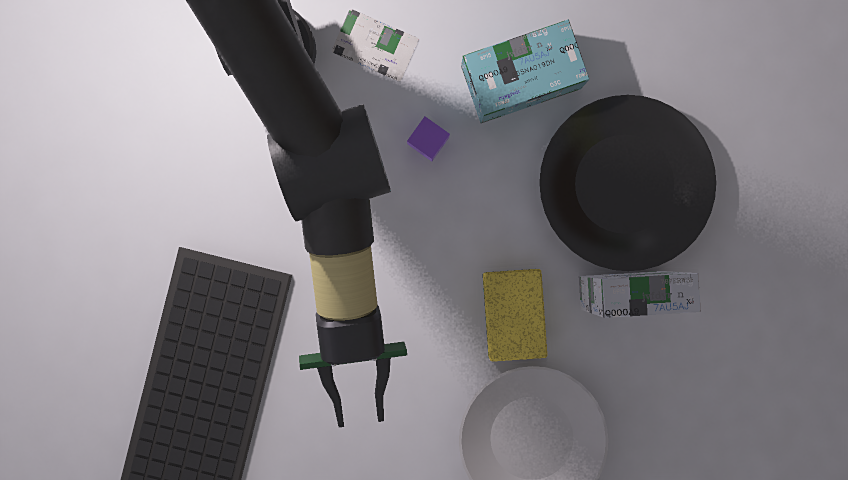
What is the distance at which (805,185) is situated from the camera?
1251 millimetres

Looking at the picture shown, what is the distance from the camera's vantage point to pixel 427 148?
1.221m

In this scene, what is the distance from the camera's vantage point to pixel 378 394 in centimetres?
95.9

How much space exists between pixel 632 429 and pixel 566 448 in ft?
0.255

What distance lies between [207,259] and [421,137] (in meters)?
0.275

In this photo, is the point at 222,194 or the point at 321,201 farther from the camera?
the point at 222,194

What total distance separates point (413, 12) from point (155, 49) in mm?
296

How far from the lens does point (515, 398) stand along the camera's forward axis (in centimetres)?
124.5

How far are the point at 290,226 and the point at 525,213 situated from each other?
26.6 centimetres

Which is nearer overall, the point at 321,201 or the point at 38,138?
the point at 321,201

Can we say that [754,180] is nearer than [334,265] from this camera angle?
No

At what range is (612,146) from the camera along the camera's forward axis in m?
1.249

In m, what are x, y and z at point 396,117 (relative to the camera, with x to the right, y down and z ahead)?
(-0.031, -0.139, 1.256)

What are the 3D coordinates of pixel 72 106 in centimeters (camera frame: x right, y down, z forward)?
(-39.8, -15.1, 125.9)

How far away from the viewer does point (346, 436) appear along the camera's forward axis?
1.251 m

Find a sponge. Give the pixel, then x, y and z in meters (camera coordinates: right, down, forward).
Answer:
(515, 315), at (0.100, 0.083, 1.218)

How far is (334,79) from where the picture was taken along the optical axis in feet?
4.124

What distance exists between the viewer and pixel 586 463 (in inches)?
48.57
